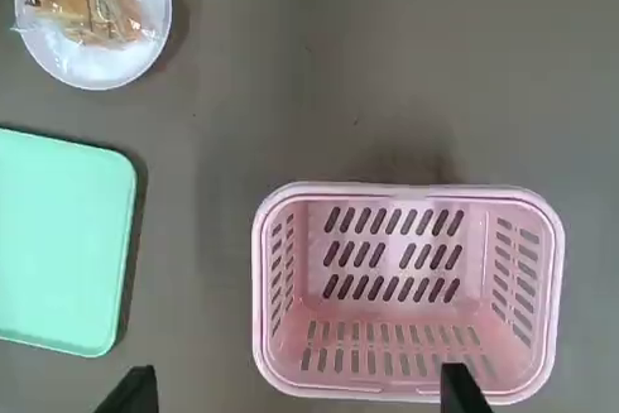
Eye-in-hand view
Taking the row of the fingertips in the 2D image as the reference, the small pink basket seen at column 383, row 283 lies above it.
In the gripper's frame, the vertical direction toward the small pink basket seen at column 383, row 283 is down.
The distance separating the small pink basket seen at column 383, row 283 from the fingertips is 17.6 in.
